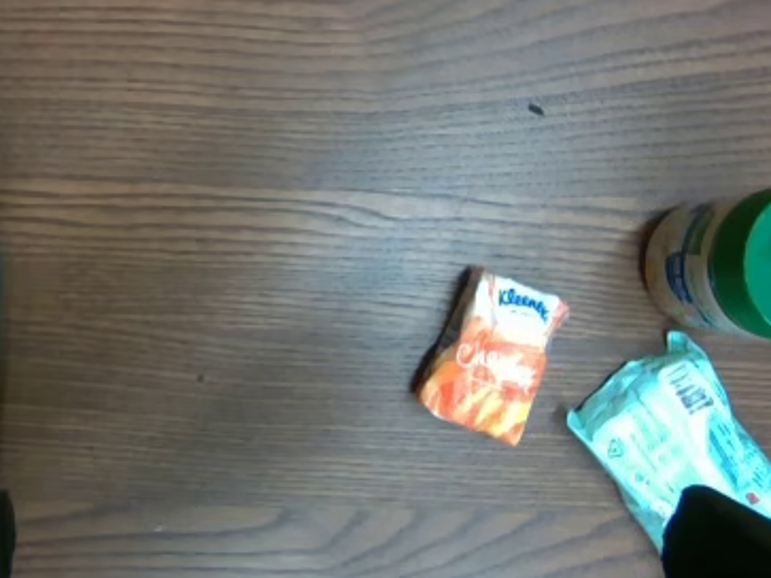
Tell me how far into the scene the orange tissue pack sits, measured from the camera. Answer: 32.5 cm.
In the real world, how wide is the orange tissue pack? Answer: 5.1 cm.
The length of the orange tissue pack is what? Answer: 7.3 cm.
